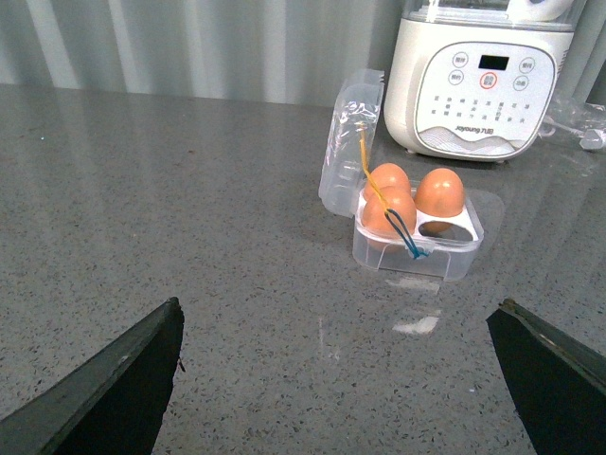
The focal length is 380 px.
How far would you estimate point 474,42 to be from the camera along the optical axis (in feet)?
1.39

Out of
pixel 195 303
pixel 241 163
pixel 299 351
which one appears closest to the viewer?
pixel 299 351

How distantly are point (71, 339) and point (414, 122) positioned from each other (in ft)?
1.42

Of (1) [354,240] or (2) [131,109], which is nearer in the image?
(1) [354,240]

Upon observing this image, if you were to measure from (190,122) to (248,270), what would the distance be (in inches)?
16.02

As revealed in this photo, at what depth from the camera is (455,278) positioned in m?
0.30

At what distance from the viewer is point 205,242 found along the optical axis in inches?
13.02

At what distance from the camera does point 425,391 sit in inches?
8.48

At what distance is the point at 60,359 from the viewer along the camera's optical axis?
22.1 centimetres

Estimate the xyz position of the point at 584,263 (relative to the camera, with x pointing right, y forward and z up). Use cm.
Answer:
(25.2, 33.5, -2.6)

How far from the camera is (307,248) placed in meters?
0.33

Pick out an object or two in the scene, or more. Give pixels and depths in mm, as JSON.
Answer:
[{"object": "box", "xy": [417, 257], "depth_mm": 288}]

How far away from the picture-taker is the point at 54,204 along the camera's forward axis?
0.37 m

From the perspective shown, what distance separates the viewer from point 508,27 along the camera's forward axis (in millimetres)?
420

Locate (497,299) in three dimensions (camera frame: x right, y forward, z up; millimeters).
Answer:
(149, 287, -50)

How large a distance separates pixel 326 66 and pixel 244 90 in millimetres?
166

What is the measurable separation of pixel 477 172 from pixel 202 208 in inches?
13.98

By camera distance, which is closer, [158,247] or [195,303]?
[195,303]
